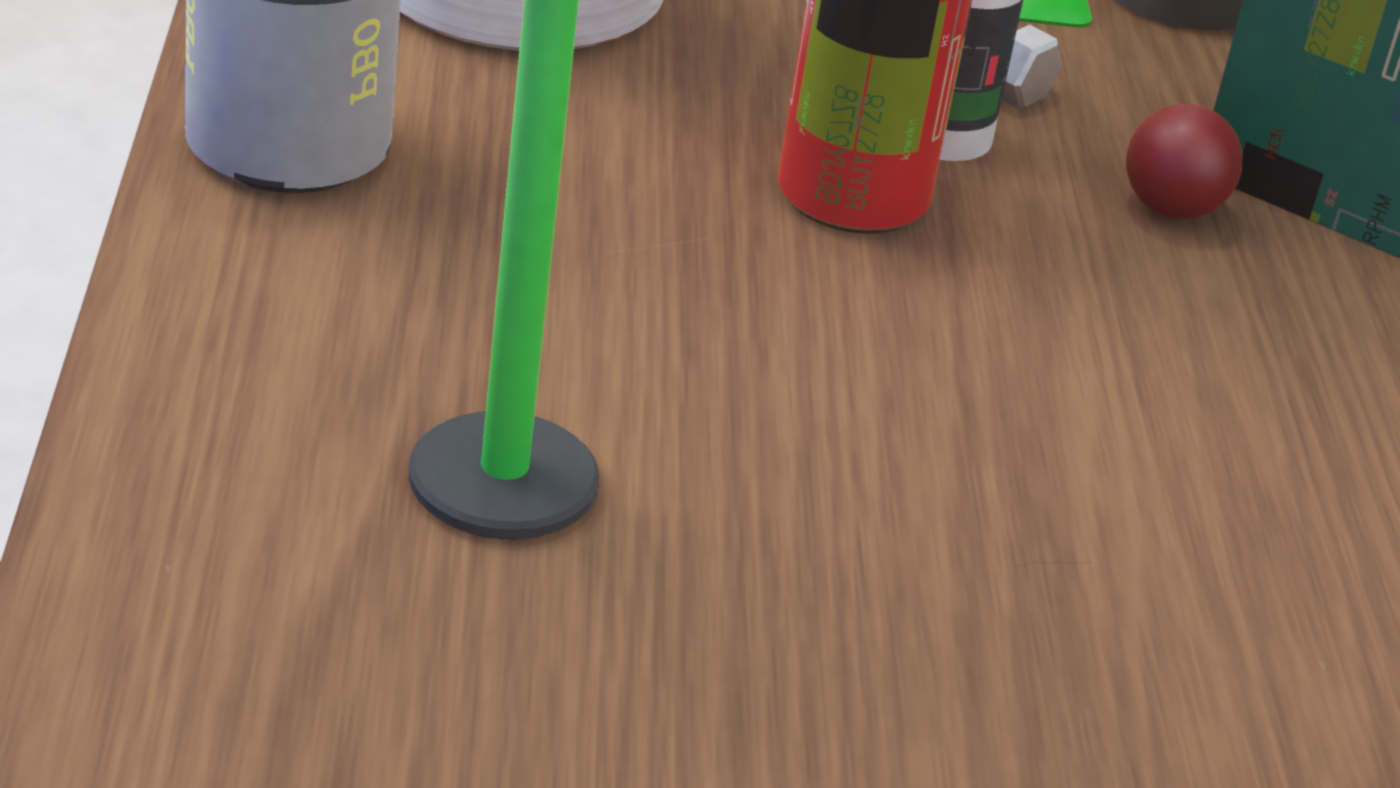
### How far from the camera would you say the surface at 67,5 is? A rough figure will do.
The surface at 67,5 sits 287 cm from the camera.

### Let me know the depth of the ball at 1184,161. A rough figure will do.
The range from the camera to the ball at 1184,161 is 110 cm.

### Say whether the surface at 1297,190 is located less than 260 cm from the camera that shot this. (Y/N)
Y

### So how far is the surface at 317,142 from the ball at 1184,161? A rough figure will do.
The 3D distance between the surface at 317,142 and the ball at 1184,161 comes to 36 cm.

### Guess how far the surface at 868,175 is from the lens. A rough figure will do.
From the lens, the surface at 868,175 is about 107 cm away.

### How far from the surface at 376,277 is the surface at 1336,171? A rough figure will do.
The 3D distance between the surface at 1336,171 and the surface at 376,277 comes to 42 cm.

